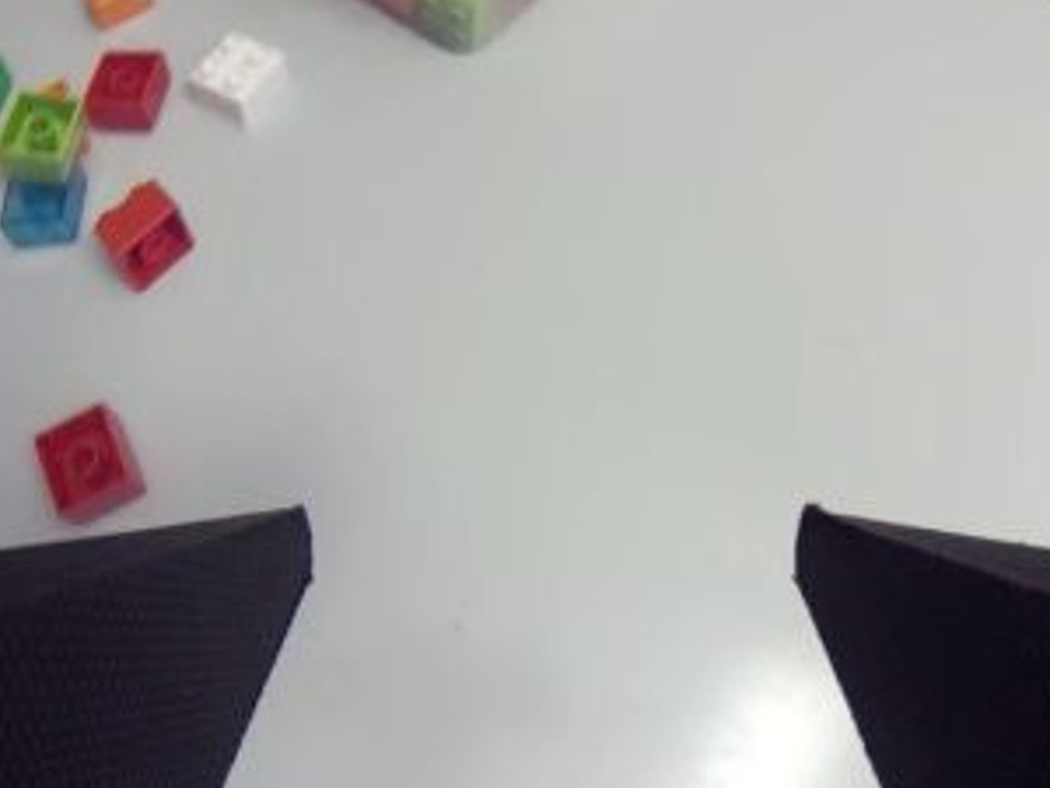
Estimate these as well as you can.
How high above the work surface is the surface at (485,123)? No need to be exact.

0 mm

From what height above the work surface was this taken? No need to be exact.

282 mm

